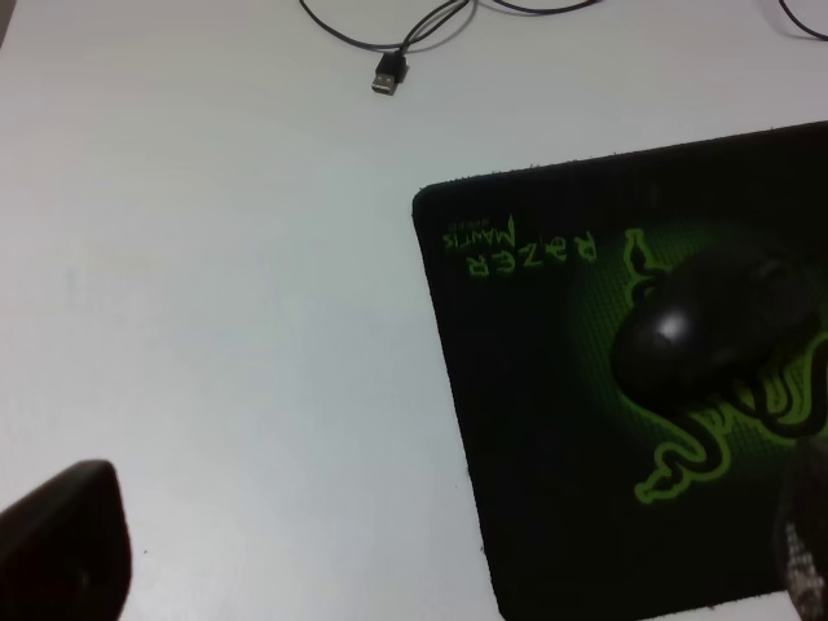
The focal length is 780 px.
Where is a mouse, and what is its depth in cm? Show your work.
Position in the image: (738, 304)
Endpoints: (614, 376), (801, 271)
Apparent span = sqrt((801 - 614)^2 + (376 - 271)^2) = 214 px
Physical span: about 10.8 cm
Depth = focal length * physical span / apparent span = 780 * 10.8 / 214 = 39.4 cm
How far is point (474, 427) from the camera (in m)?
0.374
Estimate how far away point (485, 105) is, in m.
0.485
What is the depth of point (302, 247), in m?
0.434
